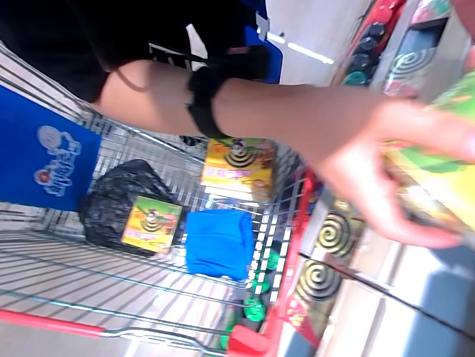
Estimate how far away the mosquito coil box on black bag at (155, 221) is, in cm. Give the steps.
Edge pixels: (159, 200), (144, 249)
Real size ≈ 14.9 cm
Size in the image = √((159 − 144)² + (249 − 200)²) = 51 px
Focal length ≈ 230 px
Depth = focal length × real size ÷ size in the image = 230 × 14.9 ÷ 51 = 67.2 cm
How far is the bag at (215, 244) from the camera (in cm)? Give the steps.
Edge pixels: (219, 209), (219, 276)
Real size ≈ 18.4 cm
Size in the image = 276 − 209 = 67 px
Depth = focal length × real size ÷ size in the image = 230 × 18.4 ÷ 67 = 63.2 cm
